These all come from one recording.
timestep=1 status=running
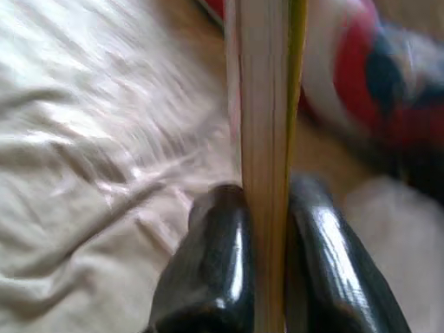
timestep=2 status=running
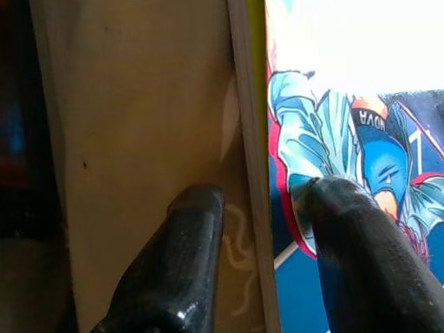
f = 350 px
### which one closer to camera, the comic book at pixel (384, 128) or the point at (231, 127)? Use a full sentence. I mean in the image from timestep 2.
Between the comic book at pixel (384, 128) and the point at (231, 127), the one that comes first in depth is the point at (231, 127).

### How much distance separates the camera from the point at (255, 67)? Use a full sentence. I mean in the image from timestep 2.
The point at (255, 67) lies at roughly 97 mm from the camera.

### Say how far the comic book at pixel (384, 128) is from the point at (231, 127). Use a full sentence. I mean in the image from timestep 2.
Between the comic book at pixel (384, 128) and the point at (231, 127), the distance is 61 mm.

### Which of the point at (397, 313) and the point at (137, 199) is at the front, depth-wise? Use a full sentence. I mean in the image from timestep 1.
Looking at the point at (397, 313) and the point at (137, 199), what sits nearer the lens is the point at (397, 313).

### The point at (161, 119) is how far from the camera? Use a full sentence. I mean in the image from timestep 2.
Measured from the camera, the point at (161, 119) is 111 mm away.

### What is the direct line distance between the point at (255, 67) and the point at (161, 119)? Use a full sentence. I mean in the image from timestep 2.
In the real scene, the point at (255, 67) and the point at (161, 119) are separated by 34 mm, point to point.

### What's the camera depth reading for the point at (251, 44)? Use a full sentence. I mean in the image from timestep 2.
The photo places the point at (251, 44) at a depth of 93 mm.

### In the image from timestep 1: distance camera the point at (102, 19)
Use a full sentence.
The point at (102, 19) has a depth from the camera of 489 mm.

